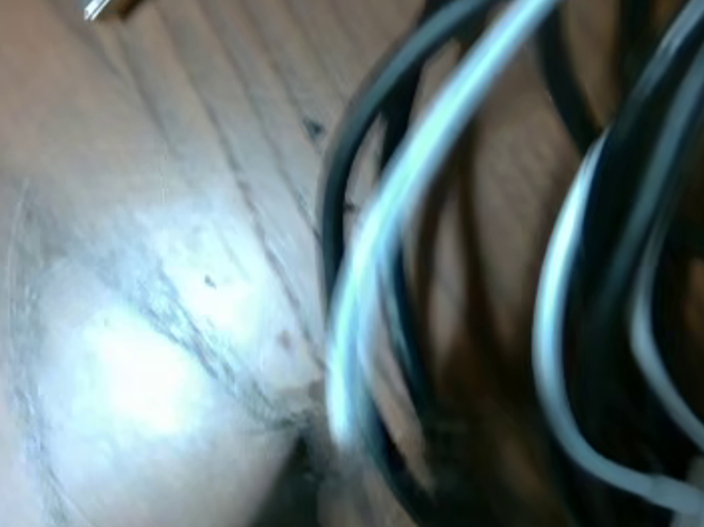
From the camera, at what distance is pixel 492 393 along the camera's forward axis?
12.3cm

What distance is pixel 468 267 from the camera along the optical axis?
0.399 feet

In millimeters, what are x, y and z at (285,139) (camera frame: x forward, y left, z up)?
(127, 13, 24)

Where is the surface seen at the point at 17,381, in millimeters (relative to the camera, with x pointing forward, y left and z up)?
(147, 75, -26)

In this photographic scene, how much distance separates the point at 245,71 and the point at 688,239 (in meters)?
0.087

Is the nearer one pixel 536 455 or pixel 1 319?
pixel 536 455

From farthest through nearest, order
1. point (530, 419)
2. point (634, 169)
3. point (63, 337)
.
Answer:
point (63, 337)
point (530, 419)
point (634, 169)

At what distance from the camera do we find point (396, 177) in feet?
0.383

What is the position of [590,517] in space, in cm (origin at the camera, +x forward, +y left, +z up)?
(11.1, -4.0, -4.3)

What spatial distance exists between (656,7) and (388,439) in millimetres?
92

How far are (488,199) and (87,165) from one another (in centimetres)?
8.4

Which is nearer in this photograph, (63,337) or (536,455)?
(536,455)

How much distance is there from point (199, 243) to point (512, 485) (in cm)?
7.7

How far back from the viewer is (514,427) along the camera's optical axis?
123 millimetres

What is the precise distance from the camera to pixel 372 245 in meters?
0.116

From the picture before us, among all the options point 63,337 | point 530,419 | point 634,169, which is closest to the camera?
point 634,169

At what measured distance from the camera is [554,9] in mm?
111

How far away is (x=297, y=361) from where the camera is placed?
0.430 ft

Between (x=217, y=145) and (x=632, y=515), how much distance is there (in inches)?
4.01

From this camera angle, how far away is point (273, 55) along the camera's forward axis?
0.125 m

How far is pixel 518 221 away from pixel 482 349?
25mm

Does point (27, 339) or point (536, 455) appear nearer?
point (536, 455)

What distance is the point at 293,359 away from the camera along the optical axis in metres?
0.131
